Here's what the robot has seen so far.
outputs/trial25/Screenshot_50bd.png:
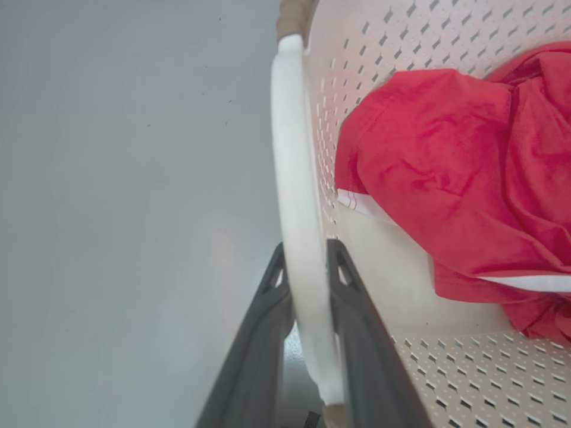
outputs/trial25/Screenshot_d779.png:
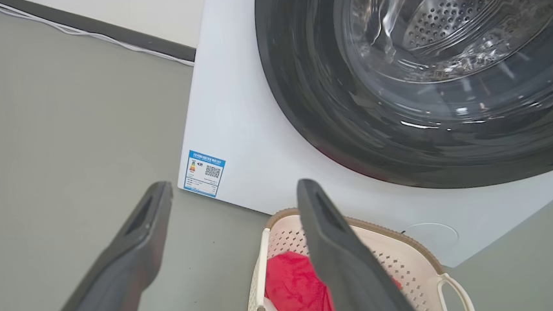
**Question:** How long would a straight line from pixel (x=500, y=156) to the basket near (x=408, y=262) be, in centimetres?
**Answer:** 22 centimeters

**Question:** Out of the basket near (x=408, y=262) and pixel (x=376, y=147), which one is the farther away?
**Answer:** The basket near (x=408, y=262)

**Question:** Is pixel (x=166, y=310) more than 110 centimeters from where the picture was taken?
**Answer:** Nope

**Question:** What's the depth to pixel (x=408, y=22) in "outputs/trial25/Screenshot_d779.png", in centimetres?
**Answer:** 41 centimeters

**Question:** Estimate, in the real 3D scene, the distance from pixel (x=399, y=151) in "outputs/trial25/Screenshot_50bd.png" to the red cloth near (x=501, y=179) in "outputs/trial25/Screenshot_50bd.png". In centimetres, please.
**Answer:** 6 centimeters

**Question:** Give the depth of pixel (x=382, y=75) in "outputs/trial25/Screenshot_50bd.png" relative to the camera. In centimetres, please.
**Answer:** 16 centimeters

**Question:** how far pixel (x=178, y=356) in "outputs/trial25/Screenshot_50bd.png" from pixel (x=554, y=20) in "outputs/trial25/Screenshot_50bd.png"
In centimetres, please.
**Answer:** 50 centimeters

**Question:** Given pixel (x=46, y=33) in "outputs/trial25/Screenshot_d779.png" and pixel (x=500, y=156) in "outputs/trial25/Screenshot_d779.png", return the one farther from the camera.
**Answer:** Pixel (x=46, y=33) in "outputs/trial25/Screenshot_d779.png"

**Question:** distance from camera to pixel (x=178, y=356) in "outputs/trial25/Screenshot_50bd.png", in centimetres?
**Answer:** 41 centimeters

